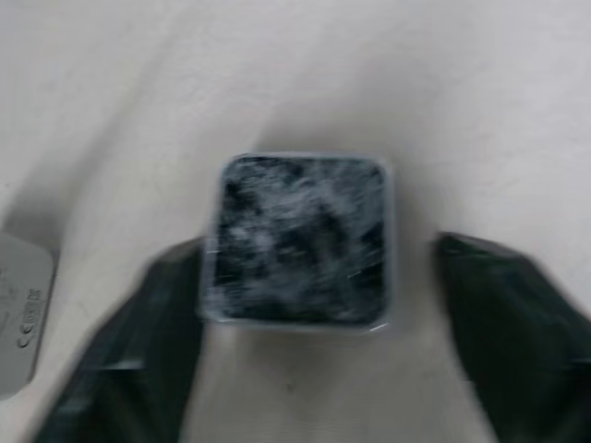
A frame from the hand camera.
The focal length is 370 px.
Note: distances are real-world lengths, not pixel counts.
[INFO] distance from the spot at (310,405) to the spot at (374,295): 3.5 centimeters
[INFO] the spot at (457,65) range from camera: 12.4 centimeters
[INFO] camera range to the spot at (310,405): 9.0 centimeters
